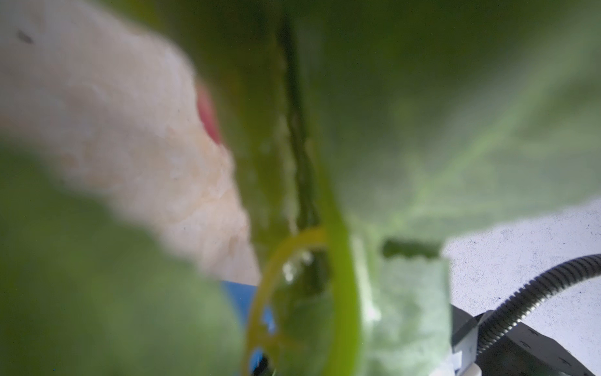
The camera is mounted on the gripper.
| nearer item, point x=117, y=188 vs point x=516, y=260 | Point x=117, y=188. |
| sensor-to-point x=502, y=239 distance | 60.5cm. |
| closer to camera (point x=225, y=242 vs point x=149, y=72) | Point x=149, y=72. |
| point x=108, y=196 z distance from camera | 9.2cm. |
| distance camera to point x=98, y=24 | 8.9cm. |
